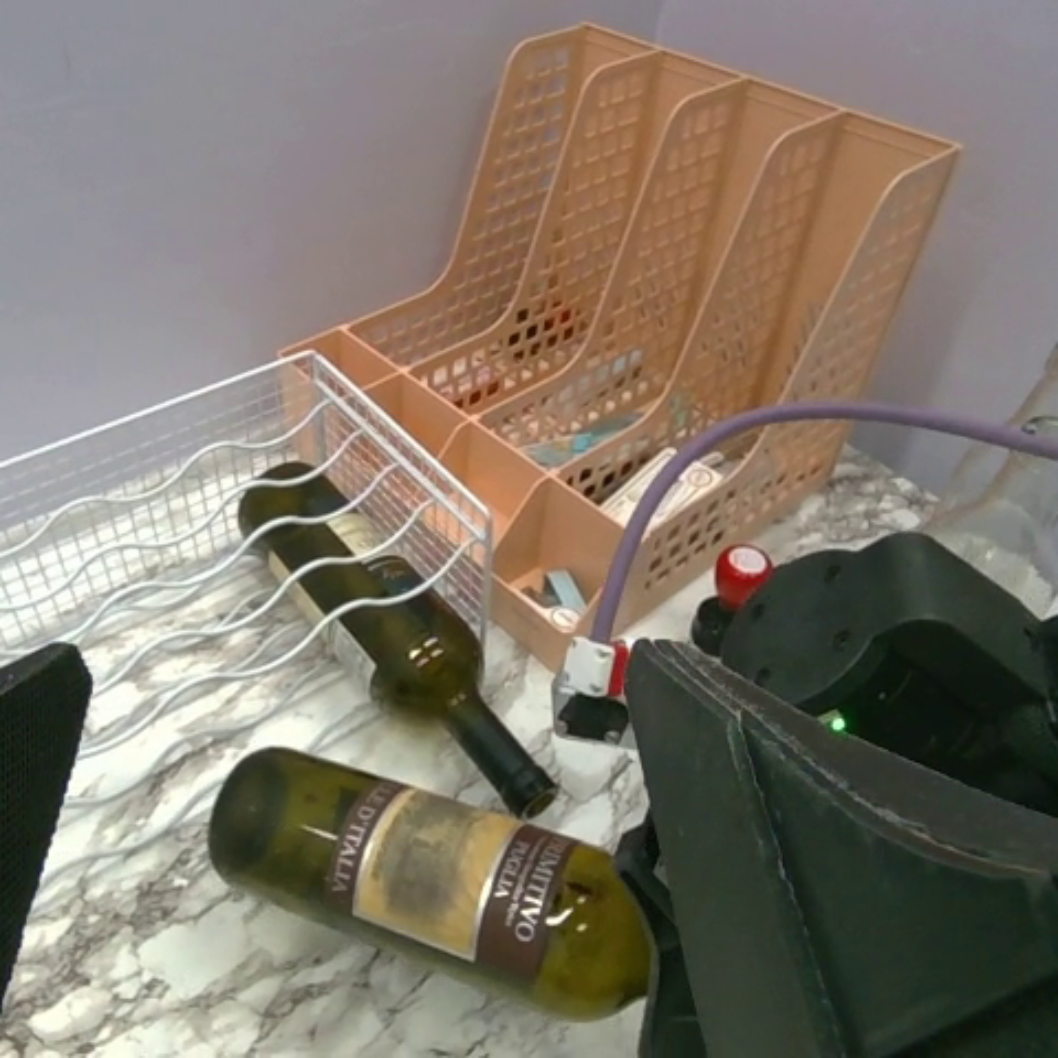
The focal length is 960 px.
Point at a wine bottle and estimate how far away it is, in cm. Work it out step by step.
Position in the image: (468, 891)
Edge pixels: (409, 953), (465, 805)
Size in the image = sqrt((465 - 409)^2 + (953 - 805)^2) = 158 px
Physical size: about 6.8 cm
Distance = focal length * physical size / size in the image = 960 * 6.8 / 158 = 41.3 cm
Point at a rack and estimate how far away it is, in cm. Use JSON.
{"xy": [664, 296], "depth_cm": 76.7}
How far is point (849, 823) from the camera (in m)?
0.081
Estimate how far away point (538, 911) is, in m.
0.397
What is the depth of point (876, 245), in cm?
59.6
